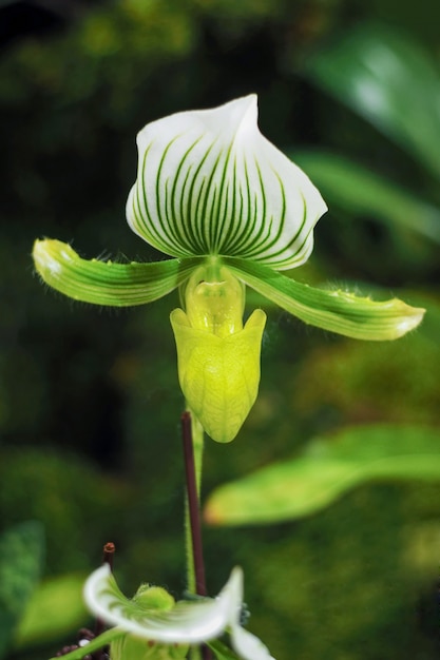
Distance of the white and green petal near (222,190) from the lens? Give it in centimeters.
27.0
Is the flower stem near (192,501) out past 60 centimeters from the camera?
no
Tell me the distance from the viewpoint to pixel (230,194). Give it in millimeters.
270
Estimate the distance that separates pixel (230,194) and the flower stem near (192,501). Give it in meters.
0.070
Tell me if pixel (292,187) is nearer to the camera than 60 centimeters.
yes
